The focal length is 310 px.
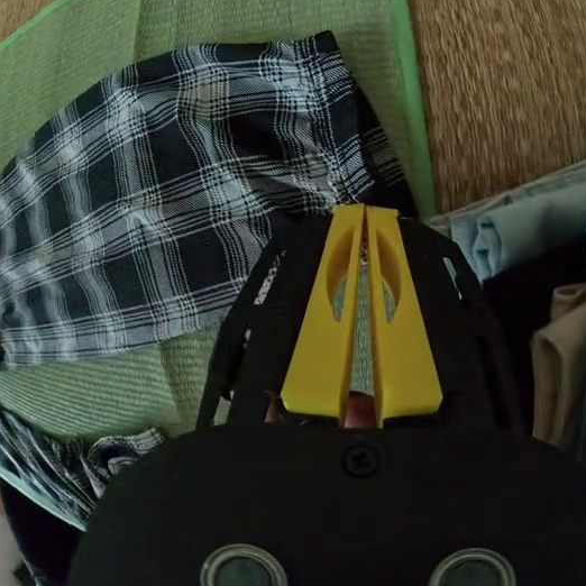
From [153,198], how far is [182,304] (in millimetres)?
83

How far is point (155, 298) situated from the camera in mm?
250

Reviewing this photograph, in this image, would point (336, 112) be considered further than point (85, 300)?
No

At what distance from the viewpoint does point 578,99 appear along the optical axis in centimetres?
13.7

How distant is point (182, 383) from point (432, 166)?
0.275 meters

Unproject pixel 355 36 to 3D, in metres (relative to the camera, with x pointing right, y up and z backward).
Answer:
(0.036, 0.175, -0.167)

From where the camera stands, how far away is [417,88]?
0.551 ft

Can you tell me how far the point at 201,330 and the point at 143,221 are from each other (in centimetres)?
9.6

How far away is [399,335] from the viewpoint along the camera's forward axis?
0.074 m

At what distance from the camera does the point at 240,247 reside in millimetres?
219

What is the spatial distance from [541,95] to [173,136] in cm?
27.4

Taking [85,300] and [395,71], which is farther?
[85,300]

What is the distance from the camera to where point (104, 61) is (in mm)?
214

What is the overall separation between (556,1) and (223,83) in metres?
0.280

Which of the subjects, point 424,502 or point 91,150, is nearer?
point 424,502

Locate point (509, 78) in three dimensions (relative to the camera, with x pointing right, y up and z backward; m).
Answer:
(0.148, 0.147, -0.149)

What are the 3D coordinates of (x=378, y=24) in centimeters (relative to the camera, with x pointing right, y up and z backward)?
(5.2, 18.5, -16.0)

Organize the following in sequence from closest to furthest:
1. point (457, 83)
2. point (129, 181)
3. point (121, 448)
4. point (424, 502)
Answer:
point (424, 502) < point (457, 83) < point (129, 181) < point (121, 448)

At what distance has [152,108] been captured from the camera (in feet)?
0.645

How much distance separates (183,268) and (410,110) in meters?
0.198

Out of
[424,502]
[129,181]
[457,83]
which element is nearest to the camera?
[424,502]

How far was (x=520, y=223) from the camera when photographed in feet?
0.435

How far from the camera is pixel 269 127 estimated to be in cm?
19.2
